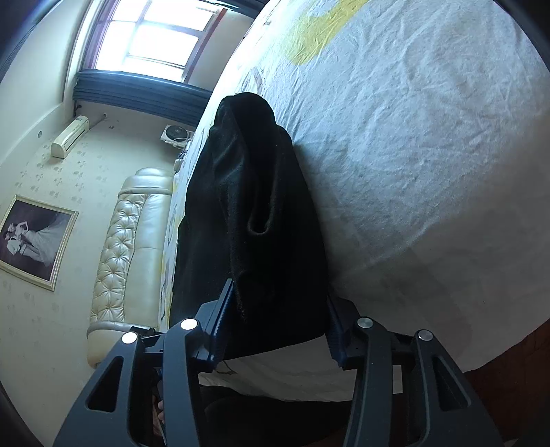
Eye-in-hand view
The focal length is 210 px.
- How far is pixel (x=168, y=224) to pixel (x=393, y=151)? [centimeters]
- 157.5 cm
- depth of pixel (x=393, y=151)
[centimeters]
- 8.0 cm
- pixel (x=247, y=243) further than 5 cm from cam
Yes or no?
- yes
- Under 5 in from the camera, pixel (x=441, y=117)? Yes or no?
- yes
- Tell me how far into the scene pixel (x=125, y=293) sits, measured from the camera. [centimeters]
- 107.4 cm
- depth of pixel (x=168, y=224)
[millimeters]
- 1405 mm
